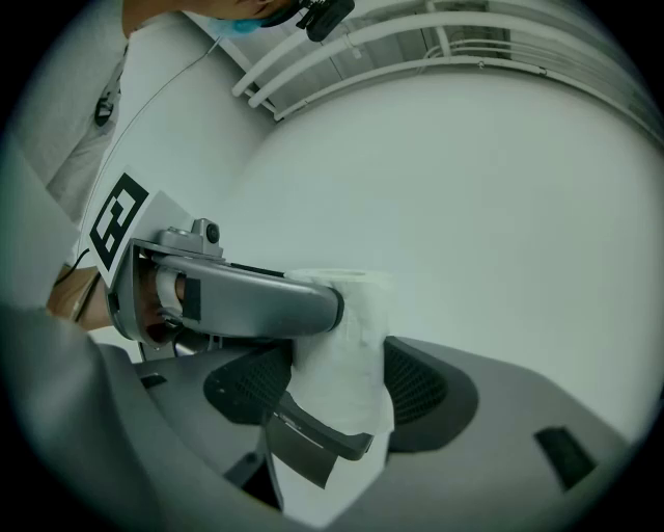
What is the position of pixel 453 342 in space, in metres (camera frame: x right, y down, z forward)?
(0.175, 0.116, 0.181)

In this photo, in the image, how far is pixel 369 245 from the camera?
299 mm

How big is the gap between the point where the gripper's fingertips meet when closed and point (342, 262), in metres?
0.216

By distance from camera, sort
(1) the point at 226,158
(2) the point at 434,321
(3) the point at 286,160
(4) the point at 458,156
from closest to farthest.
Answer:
(2) the point at 434,321, (4) the point at 458,156, (3) the point at 286,160, (1) the point at 226,158

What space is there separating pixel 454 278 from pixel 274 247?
427mm

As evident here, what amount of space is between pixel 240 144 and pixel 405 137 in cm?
107.8

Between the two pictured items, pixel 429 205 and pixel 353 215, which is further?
pixel 353 215

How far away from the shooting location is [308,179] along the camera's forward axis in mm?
472

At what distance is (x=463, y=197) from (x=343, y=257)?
26.5 cm

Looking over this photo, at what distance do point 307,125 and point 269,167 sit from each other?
332 mm

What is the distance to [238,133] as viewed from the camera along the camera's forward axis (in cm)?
80.3

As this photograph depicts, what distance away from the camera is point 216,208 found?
779 millimetres

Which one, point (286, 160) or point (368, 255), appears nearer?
point (368, 255)

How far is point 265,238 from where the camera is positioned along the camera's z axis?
1.532 ft

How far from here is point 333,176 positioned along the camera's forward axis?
421 mm

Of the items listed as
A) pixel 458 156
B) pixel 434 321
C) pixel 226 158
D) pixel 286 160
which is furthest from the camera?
pixel 226 158

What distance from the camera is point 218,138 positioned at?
706mm

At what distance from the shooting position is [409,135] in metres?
0.347

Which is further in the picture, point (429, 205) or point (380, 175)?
point (380, 175)

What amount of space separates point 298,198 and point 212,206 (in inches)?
27.10

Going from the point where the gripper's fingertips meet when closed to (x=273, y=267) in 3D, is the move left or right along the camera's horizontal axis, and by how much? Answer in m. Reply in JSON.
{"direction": "left", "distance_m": 0.155}

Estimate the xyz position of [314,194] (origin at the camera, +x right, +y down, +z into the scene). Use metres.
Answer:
(-0.054, -0.195, 0.428)

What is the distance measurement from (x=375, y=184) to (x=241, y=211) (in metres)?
0.587

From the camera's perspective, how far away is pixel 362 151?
406mm

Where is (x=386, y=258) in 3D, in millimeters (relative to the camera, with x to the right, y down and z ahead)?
(96, -8, 275)

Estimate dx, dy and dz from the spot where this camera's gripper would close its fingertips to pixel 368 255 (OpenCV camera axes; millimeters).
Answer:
(74, -68, 187)

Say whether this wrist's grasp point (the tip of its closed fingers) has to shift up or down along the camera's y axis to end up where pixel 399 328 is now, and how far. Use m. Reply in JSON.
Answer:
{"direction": "down", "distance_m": 0.051}
